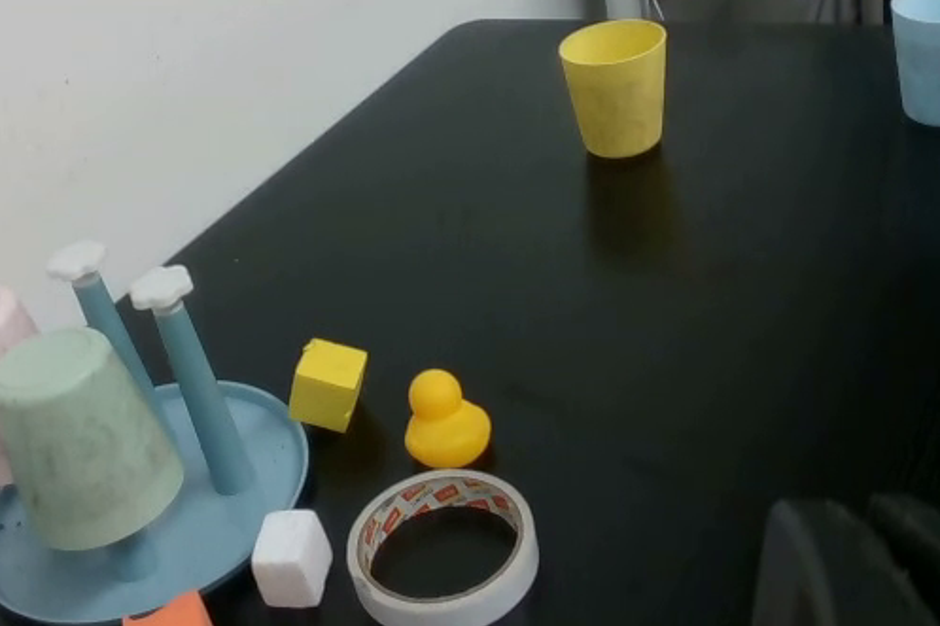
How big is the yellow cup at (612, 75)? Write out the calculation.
Actual size ≈ 10.8 cm
Edge pixels: (612, 21), (612, 157)
Apparent size = 157 − 21 = 136 px
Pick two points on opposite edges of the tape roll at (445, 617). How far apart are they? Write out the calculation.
Actual size ≈ 8.6 cm
Edge pixels: (352, 576), (534, 531)
Apparent size = √((534 − 352)² + (576 − 531)²) = 187 px
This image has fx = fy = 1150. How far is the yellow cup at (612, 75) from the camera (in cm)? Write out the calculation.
Distance = focal length × actual size ÷ apparent size = 1150 × 10.8 ÷ 136 = 91.3 cm
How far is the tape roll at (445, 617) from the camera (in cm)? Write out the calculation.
Distance = focal length × actual size ÷ apparent size = 1150 × 8.6 ÷ 187 = 52.9 cm
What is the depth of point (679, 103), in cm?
95.7
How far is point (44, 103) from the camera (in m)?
0.79
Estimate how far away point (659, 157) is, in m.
0.88
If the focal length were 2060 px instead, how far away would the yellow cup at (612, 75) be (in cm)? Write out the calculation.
Distance = focal length × actual size ÷ apparent size = 2060 × 10.8 ÷ 136 = 163.6 cm
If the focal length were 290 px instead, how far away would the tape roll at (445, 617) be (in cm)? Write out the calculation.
Distance = focal length × actual size ÷ apparent size = 290 × 8.6 ÷ 187 = 13.3 cm
